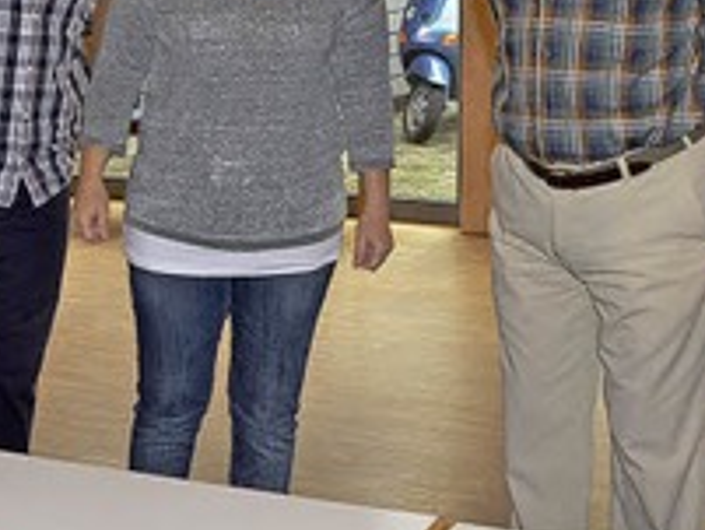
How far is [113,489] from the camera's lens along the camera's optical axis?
2032 mm

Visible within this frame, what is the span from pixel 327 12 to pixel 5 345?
1021mm

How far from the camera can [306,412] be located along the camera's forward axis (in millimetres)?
5282

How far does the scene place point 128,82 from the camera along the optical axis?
355 cm

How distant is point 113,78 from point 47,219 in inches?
15.2

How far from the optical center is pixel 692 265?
3.21 m

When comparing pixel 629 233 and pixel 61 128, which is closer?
pixel 629 233

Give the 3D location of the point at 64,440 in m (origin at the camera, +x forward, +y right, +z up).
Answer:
(4.96, -0.81, -0.49)

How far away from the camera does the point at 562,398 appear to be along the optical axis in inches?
132

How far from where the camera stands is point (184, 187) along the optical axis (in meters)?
3.40

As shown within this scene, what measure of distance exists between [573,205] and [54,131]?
1.16m

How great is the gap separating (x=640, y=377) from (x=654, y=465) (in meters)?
0.17

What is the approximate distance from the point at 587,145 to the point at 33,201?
3.91ft

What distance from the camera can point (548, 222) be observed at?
3.24m

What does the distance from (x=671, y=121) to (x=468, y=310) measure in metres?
3.57

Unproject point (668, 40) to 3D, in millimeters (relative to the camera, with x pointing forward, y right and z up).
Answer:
(3179, 548, 395)

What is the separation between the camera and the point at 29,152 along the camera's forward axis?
366cm

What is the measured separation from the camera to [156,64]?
11.4 ft

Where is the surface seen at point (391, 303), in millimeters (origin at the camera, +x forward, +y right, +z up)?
(6828, 141, -144)
